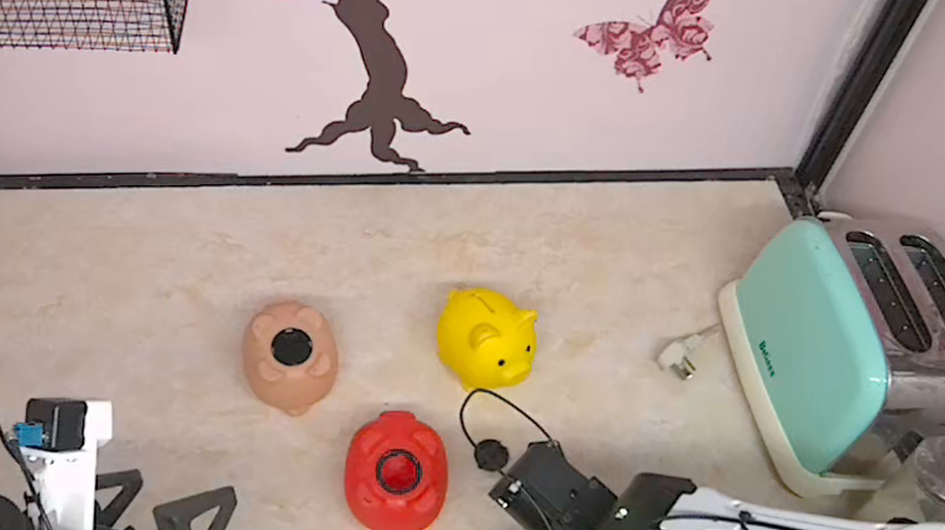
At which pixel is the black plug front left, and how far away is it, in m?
(291, 346), 0.951 m
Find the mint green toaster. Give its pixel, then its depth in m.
(857, 344), 0.851 m
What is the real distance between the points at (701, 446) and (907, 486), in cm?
20.8
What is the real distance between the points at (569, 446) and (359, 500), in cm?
26.9
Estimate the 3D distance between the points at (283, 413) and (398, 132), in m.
0.445
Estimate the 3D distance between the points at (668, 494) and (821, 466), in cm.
37.7
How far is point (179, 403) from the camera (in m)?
1.012
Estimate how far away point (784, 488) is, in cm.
93.5
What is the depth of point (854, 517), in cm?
91.1
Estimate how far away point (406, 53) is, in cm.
115.6
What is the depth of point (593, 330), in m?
1.078
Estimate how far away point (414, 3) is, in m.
1.086
